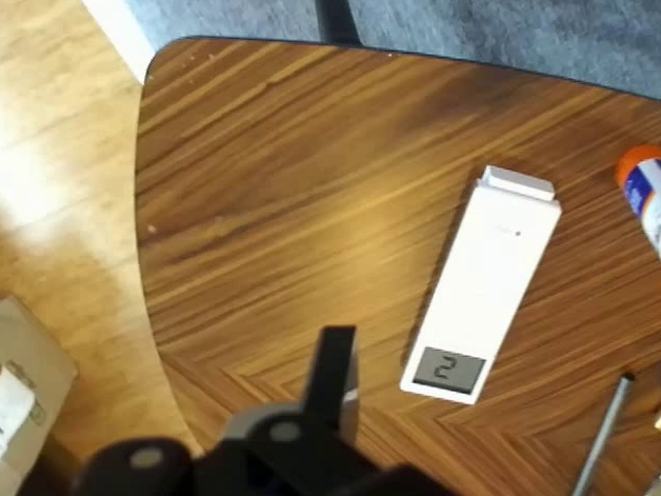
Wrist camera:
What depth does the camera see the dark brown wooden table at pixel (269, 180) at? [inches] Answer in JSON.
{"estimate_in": 15}
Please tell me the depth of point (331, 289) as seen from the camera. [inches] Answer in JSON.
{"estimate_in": 16}
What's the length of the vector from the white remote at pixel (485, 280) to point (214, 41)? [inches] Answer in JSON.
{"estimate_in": 7}
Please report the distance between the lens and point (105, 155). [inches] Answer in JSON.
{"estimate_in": 56}
